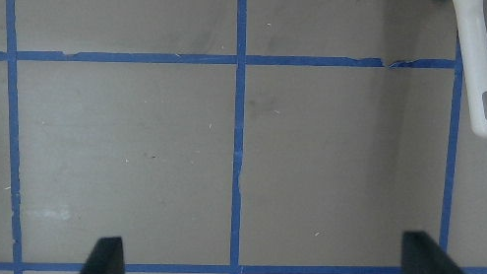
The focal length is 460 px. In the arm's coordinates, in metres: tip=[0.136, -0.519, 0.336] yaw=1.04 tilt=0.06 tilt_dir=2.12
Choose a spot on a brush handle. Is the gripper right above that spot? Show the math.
Brush handle: at (482, 96)
Going straight down, the gripper lands at: (231, 117)
Gap right in the image: about 0.229 m
Gap up in the image: about 0.023 m
Image right, in the arm's axes = (cos(yaw), sin(yaw)) = (cos(1.04), sin(1.04)) = (0.506, 0.862)
Image up, in the arm's axes = (-sin(yaw), cos(yaw)) = (-0.862, 0.506)
Move = gap right * image right + gap up * image up = 0.229 * (0.506, 0.862) + 0.023 * (-0.862, 0.506) = (0.096, 0.209) m
Target = tip + move = (0.136, -0.519) + (0.096, 0.209) = (0.232, -0.310) m
Length of the move = sqrt(0.096^2 + 0.209^2) = 0.230 m
Lined up (within 0.02 m)? 0.230 >= 0.02, so no
